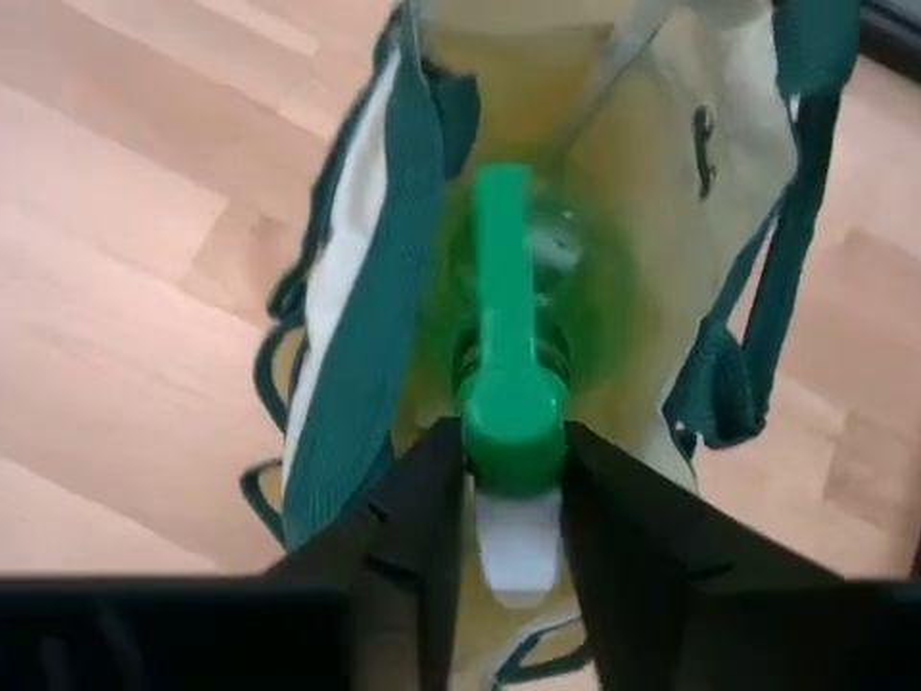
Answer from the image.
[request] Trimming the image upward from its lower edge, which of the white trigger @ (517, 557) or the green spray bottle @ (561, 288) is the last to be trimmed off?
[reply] The green spray bottle.
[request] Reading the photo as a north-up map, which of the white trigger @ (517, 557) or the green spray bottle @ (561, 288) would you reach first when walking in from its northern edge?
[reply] The green spray bottle.
